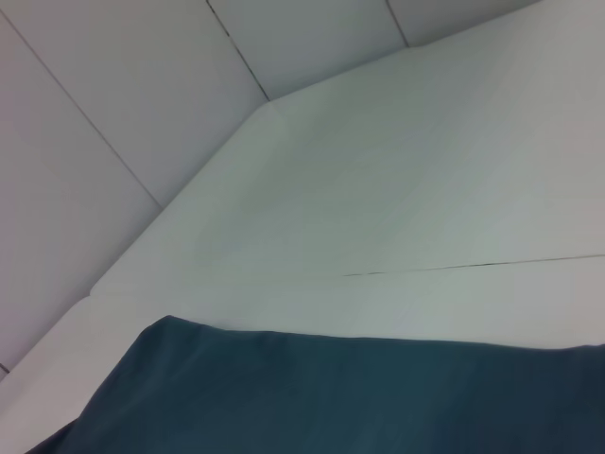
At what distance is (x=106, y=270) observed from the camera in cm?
102.3

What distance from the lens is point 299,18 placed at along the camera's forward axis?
1.095 meters

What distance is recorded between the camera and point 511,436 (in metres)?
0.337

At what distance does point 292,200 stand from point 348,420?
0.416 metres

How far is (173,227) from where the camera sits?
983 mm

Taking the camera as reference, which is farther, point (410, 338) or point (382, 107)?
point (382, 107)

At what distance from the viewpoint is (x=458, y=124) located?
0.695 m

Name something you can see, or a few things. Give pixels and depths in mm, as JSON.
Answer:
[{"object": "blue shirt", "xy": [358, 397], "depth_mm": 431}]

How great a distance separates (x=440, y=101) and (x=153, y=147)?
1.894 feet

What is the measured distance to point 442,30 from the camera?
3.175 feet

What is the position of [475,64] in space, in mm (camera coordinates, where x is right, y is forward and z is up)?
(234, 807, 231)

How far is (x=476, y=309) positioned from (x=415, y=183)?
0.765 ft

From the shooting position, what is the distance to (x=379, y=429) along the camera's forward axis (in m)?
0.396

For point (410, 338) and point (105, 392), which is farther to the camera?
point (105, 392)

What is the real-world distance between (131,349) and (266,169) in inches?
15.24

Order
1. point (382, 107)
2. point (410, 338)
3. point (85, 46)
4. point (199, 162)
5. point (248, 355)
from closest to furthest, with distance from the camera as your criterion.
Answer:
point (410, 338) → point (248, 355) → point (382, 107) → point (85, 46) → point (199, 162)

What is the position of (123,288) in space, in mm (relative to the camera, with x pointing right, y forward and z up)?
(-285, 890, -92)

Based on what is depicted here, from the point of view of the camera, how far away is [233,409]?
0.502 meters
